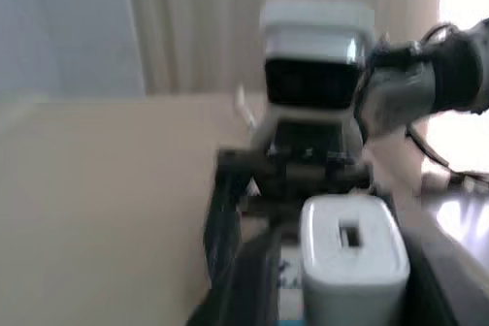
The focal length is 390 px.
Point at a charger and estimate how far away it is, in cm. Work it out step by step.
Location: (354, 271)
Endpoints: (304, 319), (400, 318)
Apparent size = √((400 - 304)² + (319 - 318)²) = 96 px
True size ≈ 2.1 cm
Distance from the camera = focal length × true size / apparent size = 390 × 2.1 / 96 = 8.5 cm
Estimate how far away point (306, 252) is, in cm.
8.7
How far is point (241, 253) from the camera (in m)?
0.09
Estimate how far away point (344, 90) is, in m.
0.17
